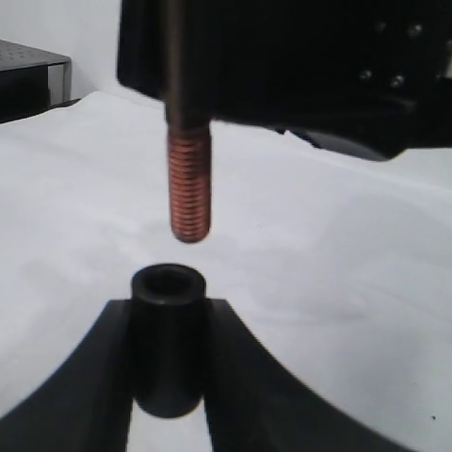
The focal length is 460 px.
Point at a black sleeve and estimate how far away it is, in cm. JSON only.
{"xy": [168, 363], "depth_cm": 10.6}
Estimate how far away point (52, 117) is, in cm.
68.8
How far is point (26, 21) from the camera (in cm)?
83.6
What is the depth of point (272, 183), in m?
0.584
